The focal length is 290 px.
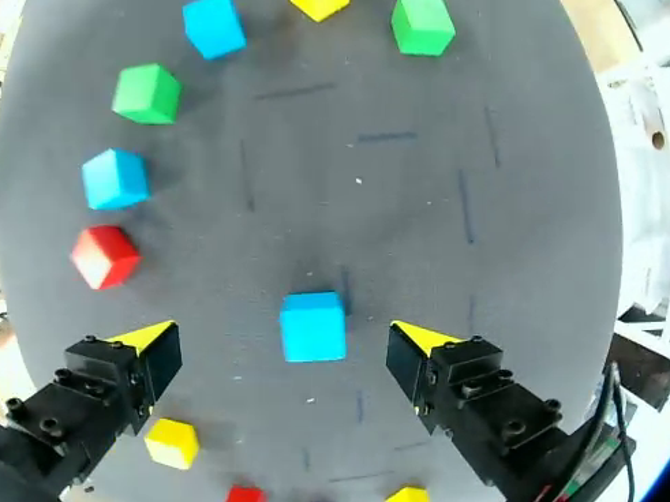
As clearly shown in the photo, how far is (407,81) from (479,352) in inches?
6.16

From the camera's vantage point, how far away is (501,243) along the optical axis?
171 mm

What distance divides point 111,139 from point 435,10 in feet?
0.774

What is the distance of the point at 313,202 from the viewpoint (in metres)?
0.162

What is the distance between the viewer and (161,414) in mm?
181

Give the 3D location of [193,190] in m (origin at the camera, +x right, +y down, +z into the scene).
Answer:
(-0.086, -0.036, 0.158)

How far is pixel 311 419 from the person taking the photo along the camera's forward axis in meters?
0.184

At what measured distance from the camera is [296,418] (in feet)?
0.600

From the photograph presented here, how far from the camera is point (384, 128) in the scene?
0.518 ft

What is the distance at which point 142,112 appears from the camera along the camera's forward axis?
12.6 cm

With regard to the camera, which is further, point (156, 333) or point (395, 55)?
point (395, 55)

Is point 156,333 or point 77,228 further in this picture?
point 77,228

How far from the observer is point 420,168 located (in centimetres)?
16.2

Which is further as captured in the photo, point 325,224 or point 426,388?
point 325,224

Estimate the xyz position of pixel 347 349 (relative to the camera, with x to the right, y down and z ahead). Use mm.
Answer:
(9, 63, 176)

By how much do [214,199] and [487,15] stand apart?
25.1cm

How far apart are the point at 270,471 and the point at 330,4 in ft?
1.170

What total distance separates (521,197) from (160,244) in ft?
0.804

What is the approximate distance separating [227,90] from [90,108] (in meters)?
0.123

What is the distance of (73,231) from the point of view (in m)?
0.156

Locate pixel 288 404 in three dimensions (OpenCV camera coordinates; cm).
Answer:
(-2.9, 10.9, 18.1)
